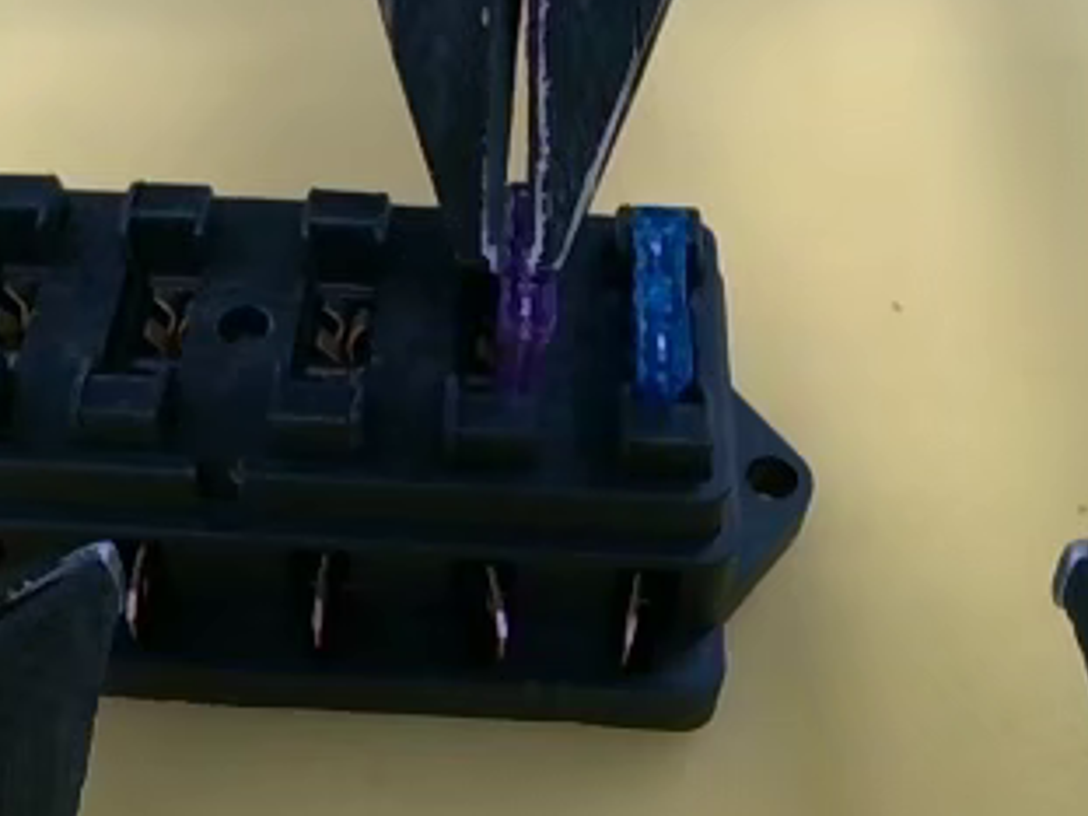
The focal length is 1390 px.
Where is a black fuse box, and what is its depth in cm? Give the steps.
Location: (15, 362)
Edges: (250, 701), (281, 205)
Size in the image = sqrt((281 - 250)^2 + (701 - 205)^2) = 497 px
Actual size: about 4.9 cm
Distance from the camera = focal length * actual size / size in the image = 1390 * 4.9 / 497 = 13.7 cm
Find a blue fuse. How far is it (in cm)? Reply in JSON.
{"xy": [659, 229], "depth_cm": 12.7}
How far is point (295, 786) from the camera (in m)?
0.13
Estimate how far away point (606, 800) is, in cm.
12.9
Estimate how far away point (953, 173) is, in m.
0.18
